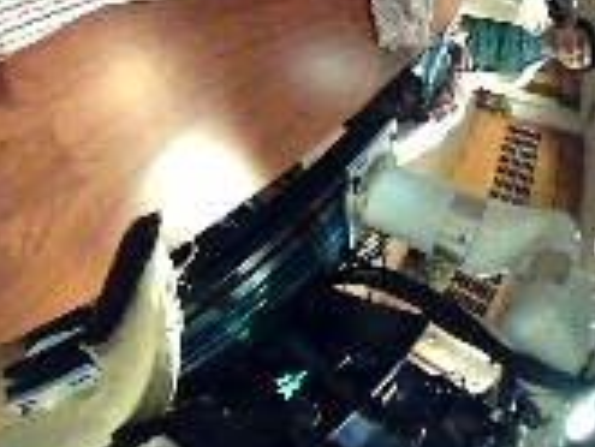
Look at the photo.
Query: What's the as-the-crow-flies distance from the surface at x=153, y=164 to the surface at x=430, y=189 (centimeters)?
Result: I'd say 34.1 centimeters.
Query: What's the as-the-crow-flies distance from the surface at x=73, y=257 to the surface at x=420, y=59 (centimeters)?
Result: I'd say 88.2 centimeters.
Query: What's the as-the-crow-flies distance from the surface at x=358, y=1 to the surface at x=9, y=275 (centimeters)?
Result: I'd say 26.9 centimeters.
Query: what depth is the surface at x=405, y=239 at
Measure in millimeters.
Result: Close to 387 millimeters.
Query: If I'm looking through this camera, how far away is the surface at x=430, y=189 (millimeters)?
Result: The depth is 355 millimeters.
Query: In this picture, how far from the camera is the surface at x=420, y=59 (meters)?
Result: The camera is 0.692 meters from the surface at x=420, y=59.
